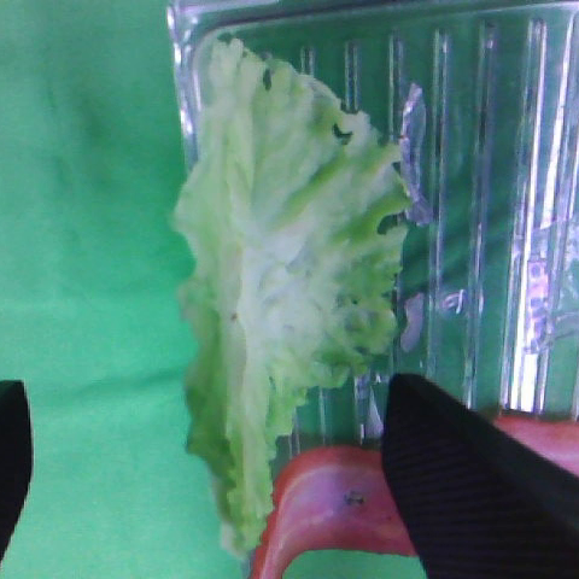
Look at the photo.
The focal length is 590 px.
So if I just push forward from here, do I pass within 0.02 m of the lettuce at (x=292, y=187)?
no
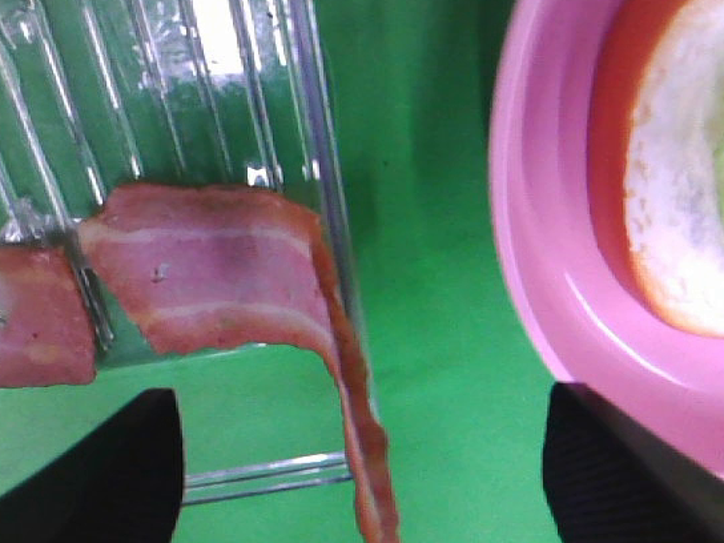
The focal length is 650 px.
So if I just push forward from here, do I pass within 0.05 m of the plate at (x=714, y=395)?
no
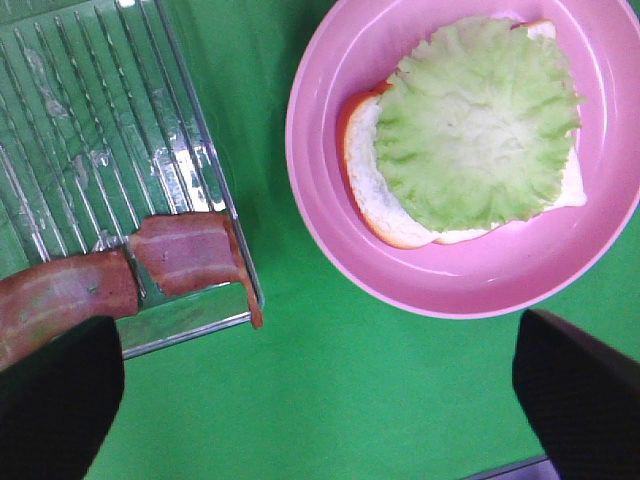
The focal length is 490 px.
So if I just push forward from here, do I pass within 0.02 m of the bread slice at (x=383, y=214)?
no
